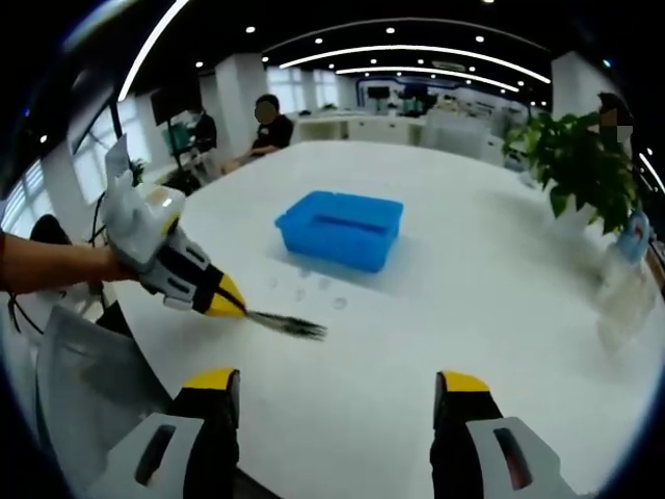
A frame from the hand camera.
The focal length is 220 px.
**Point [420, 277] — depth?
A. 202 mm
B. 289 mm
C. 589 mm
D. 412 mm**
B

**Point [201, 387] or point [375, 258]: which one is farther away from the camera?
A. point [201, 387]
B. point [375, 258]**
B

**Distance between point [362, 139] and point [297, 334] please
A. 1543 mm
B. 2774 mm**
B

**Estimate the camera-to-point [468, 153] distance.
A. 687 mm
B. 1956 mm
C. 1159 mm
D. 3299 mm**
C

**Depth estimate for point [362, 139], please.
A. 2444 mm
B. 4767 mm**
A

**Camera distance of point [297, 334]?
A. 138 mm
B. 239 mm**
B

